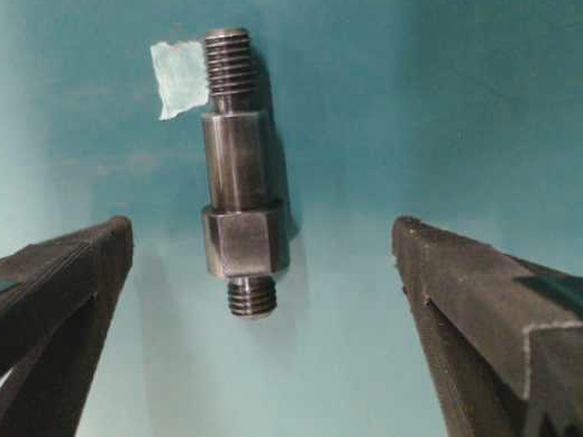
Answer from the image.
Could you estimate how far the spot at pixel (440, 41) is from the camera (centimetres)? I'd estimate 17.2cm.
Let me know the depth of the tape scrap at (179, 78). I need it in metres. Close to 0.172m.
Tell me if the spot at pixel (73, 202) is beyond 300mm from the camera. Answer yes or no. no
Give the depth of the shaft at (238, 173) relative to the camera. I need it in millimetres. Its depth is about 165mm.
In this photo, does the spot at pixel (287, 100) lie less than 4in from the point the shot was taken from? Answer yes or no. no
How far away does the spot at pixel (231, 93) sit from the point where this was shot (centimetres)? Roughly 16.3cm from the viewpoint.
